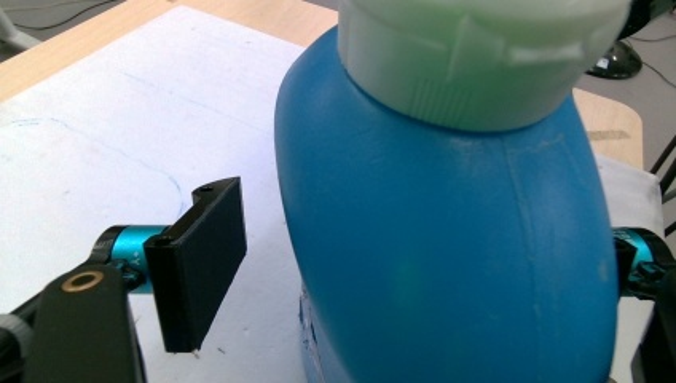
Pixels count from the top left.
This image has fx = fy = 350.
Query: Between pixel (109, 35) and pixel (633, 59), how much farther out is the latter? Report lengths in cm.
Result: 103.4
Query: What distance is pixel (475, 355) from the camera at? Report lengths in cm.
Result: 6.0
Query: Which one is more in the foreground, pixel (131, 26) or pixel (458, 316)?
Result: pixel (458, 316)
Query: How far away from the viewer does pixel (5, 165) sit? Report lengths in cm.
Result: 25.0
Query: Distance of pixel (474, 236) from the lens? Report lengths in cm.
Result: 6.4
